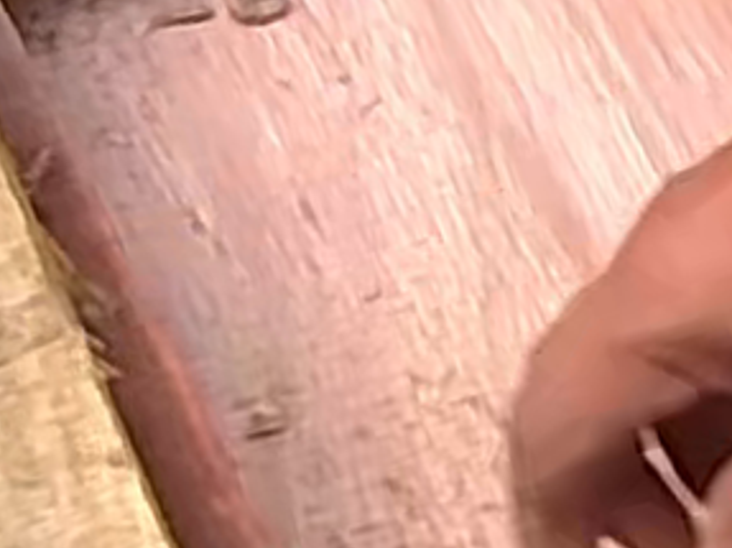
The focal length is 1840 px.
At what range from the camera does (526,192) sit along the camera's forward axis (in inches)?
22.41

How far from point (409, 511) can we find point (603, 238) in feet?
0.340

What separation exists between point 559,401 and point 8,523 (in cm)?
13.5

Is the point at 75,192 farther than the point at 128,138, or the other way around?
the point at 128,138

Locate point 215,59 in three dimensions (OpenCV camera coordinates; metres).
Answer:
(-0.048, -0.068, 0.586)

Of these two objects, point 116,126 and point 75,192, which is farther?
point 116,126

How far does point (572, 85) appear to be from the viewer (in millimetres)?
588

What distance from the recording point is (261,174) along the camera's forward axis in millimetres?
571

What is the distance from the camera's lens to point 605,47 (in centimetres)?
59.4

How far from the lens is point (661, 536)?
0.420 metres

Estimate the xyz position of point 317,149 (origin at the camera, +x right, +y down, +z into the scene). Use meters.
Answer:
(-0.015, -0.039, 0.575)

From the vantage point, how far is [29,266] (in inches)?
17.84

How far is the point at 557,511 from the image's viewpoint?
0.396m

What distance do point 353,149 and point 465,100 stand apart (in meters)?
0.040

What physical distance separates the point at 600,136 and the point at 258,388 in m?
0.135

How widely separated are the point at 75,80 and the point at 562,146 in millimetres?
155

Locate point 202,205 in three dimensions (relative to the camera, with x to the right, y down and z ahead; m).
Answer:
(-0.050, -0.021, 0.565)

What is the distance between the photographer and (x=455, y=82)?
0.585 m

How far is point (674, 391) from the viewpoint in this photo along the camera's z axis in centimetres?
36.6

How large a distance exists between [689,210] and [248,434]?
0.205 m
